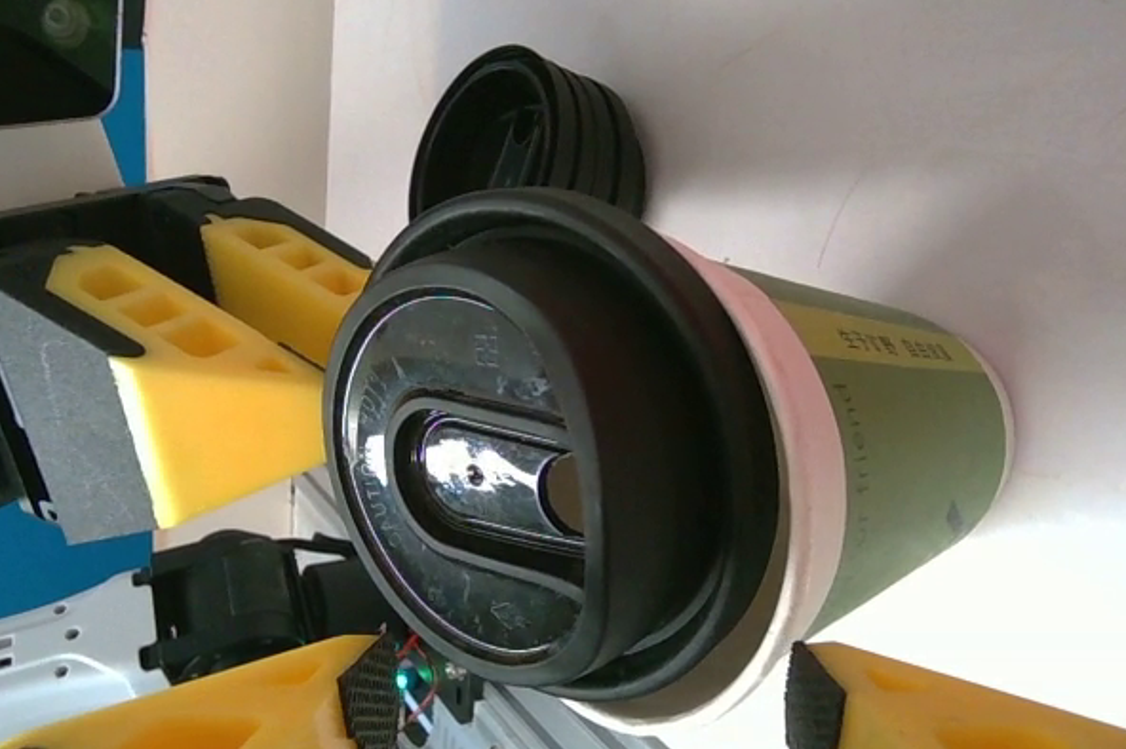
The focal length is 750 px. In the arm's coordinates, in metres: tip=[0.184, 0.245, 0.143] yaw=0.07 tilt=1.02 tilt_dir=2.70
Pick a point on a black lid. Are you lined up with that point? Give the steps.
Black lid: pixel (529, 464)
Where the gripper would land if it went straight down: (689, 647)
Offset right in the image ≈ -0.013 m
Offset up in the image ≈ 0.025 m
Image right, in the arm's axes = (cos(yaw), sin(yaw)) = (cos(0.07), sin(0.07)) = (0.998, 0.070)
Image up, in the arm's axes = (-sin(yaw), cos(yaw)) = (-0.070, 0.998)
Move = offset right · image right + offset up · image up = -0.013 · (0.998, 0.070) + 0.025 · (-0.070, 0.998) = (-0.015, 0.024) m
Target = tip + move = (0.184, 0.245) + (-0.015, 0.024) = (0.169, 0.269) m
Length of the move = √((-0.015)² + 0.024²) = 0.028 m
Lined up (within 0.02 m)? 0.028 ≥ 0.02, so no
